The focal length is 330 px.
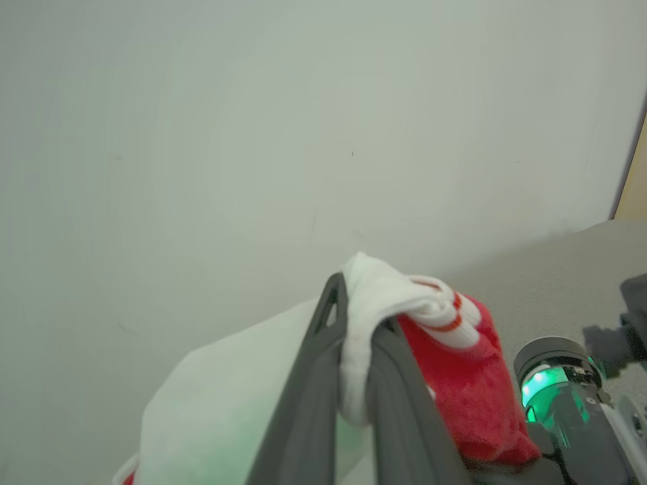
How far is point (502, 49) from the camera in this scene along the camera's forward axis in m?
0.731

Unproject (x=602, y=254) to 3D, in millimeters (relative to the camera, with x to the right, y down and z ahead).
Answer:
(665, 28, 728)

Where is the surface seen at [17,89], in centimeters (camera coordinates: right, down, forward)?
(-34.4, -17.2, 37.8)

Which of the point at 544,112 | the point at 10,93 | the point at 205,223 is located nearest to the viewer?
the point at 10,93

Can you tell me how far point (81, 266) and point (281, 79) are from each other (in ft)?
1.281

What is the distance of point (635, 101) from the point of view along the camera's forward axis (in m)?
1.144

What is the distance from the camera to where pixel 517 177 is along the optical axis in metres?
0.895

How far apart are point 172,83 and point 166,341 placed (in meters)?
0.384

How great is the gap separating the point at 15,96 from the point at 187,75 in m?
0.191

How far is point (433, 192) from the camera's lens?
29.43 inches

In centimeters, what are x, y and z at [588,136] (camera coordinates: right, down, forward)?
(88.7, -35.8, 104.0)

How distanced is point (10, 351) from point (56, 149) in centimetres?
27.5

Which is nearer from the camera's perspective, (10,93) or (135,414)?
(10,93)

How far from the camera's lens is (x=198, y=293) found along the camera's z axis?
0.544m

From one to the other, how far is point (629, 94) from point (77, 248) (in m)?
1.675

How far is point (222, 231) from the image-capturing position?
53.7cm

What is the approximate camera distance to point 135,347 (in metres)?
0.516

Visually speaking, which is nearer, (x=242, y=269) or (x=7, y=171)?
(x=7, y=171)

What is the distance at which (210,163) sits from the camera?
1.647 ft

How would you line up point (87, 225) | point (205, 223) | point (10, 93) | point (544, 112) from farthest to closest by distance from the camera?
point (544, 112)
point (205, 223)
point (87, 225)
point (10, 93)

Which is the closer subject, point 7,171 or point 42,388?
point 7,171

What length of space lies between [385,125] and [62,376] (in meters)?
0.669

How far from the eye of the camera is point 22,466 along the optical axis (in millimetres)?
474
